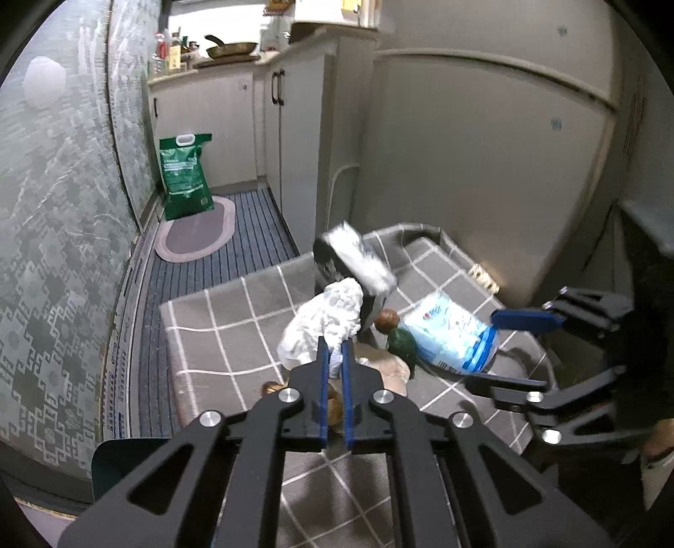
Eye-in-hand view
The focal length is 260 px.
The spot at pixel column 401, row 130 has a depth from the camera of 33.1 cm.
The depth at the spot at pixel column 519, row 416 is 14.6 cm.
Of the two, the spot at pixel column 217, row 134 and the spot at pixel column 247, row 296, the one nearest the camera is the spot at pixel column 247, row 296.
